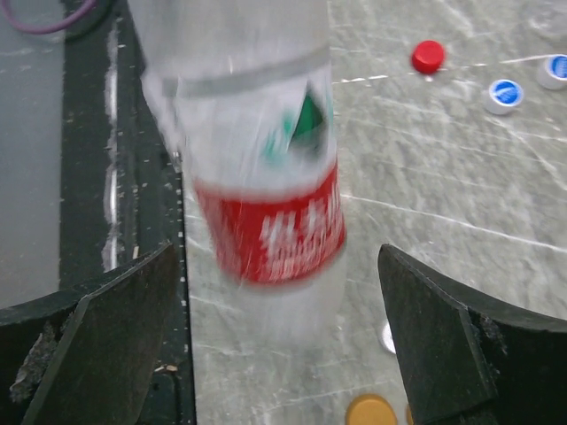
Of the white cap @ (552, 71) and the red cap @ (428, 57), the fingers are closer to the red cap.
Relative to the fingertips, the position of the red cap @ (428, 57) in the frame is higher.
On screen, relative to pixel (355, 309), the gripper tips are higher.
